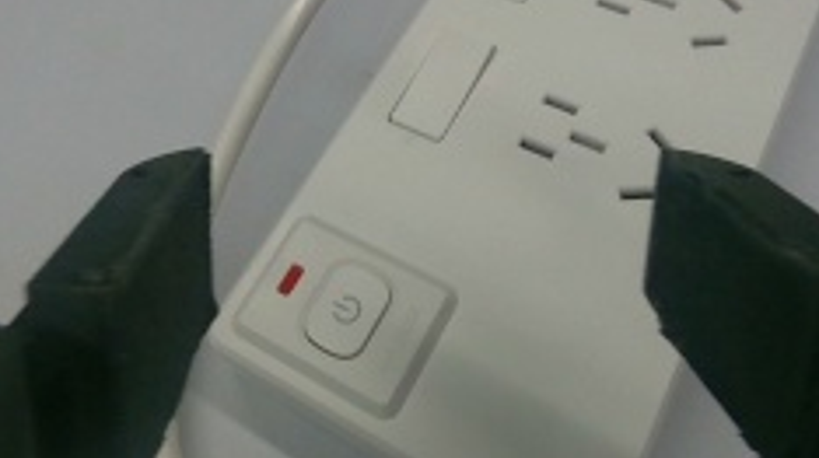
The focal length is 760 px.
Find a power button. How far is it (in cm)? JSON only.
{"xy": [351, 316], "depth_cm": 15.1}
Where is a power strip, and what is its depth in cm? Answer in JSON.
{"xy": [656, 68], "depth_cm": 17.3}
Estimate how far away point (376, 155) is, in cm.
17.1
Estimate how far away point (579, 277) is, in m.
0.151
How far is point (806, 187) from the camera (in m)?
0.181
